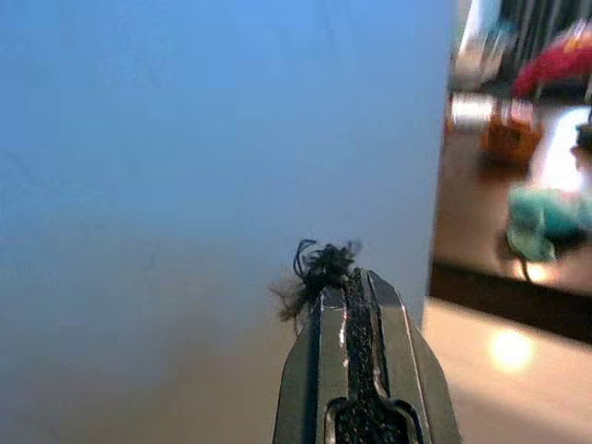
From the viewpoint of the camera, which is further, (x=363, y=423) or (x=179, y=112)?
(x=179, y=112)

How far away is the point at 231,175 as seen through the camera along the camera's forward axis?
0.503 ft

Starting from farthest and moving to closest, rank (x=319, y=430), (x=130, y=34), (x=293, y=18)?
1. (x=293, y=18)
2. (x=130, y=34)
3. (x=319, y=430)

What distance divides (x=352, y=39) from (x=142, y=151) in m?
0.14

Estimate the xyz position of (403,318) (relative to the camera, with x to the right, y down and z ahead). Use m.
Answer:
(0.023, 0.021, 0.083)

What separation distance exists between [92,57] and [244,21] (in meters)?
0.06

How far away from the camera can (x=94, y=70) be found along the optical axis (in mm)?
109

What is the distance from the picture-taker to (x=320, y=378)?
0.07 metres

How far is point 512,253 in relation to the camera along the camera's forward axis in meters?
0.38

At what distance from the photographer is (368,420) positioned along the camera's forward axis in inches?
2.53

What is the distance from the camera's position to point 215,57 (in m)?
0.14

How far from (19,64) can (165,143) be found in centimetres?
4.4

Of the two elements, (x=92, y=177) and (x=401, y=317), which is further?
(x=92, y=177)

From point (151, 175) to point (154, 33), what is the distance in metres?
0.05

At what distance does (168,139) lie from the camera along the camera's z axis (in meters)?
0.13

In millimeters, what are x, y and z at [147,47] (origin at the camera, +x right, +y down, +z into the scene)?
(-49, -55, 120)

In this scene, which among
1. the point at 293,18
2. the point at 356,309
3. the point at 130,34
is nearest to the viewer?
the point at 356,309

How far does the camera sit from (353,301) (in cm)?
9.0

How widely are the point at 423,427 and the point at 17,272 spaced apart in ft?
0.35

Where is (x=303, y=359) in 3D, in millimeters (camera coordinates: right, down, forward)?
(1, 28, 77)

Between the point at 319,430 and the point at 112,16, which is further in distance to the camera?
the point at 112,16

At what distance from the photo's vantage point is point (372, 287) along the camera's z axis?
94 millimetres

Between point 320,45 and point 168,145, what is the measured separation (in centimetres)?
10.2
